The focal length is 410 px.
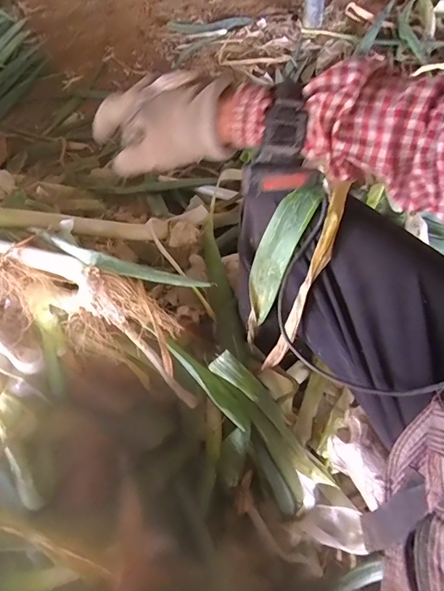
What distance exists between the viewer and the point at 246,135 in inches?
13.58

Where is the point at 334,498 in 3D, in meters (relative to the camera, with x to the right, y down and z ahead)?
(0.170, 0.303, 0.621)

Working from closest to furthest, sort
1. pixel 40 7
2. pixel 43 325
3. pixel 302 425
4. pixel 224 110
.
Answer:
1. pixel 224 110
2. pixel 43 325
3. pixel 302 425
4. pixel 40 7

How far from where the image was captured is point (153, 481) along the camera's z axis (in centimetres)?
60.1

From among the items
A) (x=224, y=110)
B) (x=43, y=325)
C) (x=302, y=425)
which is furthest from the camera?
(x=302, y=425)

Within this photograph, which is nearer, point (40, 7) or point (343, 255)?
point (343, 255)

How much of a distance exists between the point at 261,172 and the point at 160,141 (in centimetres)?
9.7

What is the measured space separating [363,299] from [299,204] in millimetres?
120

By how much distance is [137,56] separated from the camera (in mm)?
1288

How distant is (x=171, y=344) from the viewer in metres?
0.542

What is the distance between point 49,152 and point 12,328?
0.722m

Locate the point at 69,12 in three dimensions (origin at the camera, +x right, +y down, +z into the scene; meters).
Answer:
(-0.568, -1.054, 1.499)

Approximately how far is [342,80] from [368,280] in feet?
0.625

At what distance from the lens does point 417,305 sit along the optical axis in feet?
1.282

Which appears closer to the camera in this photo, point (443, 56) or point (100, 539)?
point (100, 539)

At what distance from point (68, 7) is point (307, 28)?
0.905 meters

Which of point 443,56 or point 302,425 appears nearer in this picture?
point 302,425

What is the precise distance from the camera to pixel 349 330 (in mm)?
424

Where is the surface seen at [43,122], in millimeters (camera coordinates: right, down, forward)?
(-532, -517, 1220)

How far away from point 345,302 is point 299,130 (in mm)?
182

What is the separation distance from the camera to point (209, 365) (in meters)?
0.539

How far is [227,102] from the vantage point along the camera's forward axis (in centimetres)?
34.2

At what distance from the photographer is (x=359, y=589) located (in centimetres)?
61.7
